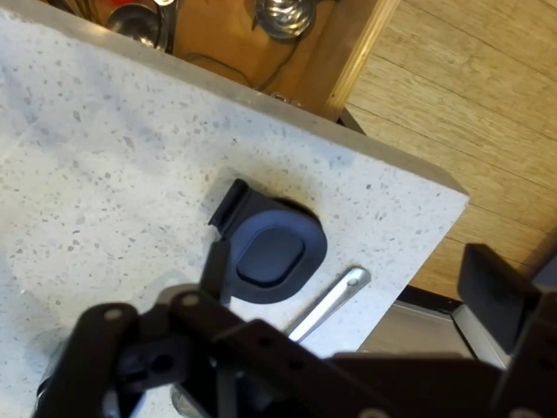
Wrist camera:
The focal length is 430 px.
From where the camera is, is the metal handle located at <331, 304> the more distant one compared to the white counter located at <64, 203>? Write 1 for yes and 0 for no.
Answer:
1
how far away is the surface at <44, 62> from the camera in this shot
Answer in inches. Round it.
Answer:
Approximately 7in.
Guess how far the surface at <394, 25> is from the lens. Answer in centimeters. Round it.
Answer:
The surface at <394, 25> sits about 107cm away.
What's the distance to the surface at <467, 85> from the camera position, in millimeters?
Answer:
It's 1167mm away.
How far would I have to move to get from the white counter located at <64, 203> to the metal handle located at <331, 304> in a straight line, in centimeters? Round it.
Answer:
Best guess: 16cm.
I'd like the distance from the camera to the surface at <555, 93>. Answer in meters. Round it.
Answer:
1.21m.
